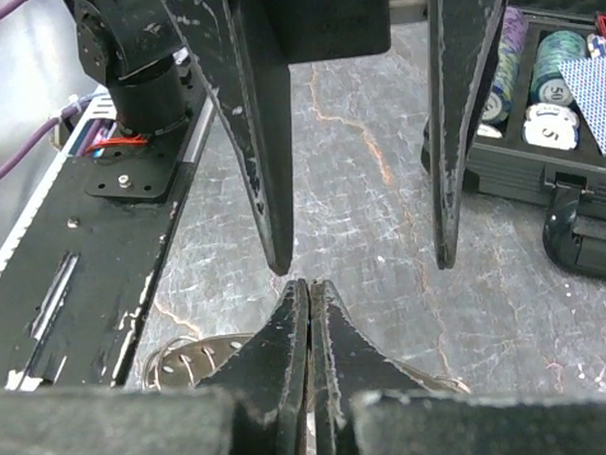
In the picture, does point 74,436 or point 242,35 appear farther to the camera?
point 242,35

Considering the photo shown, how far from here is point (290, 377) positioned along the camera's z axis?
8.3cm

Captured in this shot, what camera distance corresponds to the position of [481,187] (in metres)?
0.419

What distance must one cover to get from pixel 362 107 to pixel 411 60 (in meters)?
0.096

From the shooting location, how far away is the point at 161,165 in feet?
1.547

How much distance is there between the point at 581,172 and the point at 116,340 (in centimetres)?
33.5

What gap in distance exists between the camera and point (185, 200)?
0.459 meters

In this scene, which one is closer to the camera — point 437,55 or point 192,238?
point 437,55

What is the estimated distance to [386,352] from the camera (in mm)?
354

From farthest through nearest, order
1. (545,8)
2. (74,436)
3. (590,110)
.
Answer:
1. (545,8)
2. (590,110)
3. (74,436)

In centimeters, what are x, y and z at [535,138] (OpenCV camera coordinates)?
(17.2, -6.6, 40.1)

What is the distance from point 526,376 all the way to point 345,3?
26.4 cm

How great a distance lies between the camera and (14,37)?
0.649 m

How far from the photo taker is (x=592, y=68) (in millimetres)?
415

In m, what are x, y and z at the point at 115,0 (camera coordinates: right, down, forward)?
(-0.133, -0.161, 0.393)

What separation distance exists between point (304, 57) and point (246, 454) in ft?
0.552

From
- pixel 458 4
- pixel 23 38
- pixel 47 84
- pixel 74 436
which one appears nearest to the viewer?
pixel 74 436

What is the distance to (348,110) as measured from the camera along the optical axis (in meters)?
0.520

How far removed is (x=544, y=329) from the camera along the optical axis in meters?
0.357

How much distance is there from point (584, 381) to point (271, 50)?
28.7 cm

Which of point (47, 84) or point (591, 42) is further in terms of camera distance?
point (47, 84)

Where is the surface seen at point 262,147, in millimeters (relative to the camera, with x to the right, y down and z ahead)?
(-11, -22, 151)

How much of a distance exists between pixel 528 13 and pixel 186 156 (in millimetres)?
348
